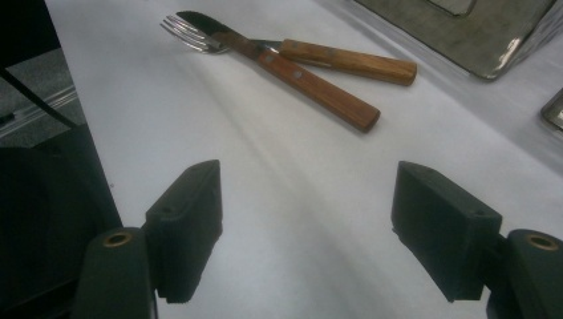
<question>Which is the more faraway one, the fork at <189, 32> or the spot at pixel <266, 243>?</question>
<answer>The fork at <189, 32></answer>
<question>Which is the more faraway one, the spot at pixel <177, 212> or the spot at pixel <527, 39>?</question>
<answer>The spot at pixel <527, 39></answer>
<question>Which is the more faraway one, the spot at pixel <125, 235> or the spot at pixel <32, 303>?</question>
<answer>The spot at pixel <32, 303></answer>
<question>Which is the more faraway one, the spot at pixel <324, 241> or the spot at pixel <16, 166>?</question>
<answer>The spot at pixel <16, 166></answer>
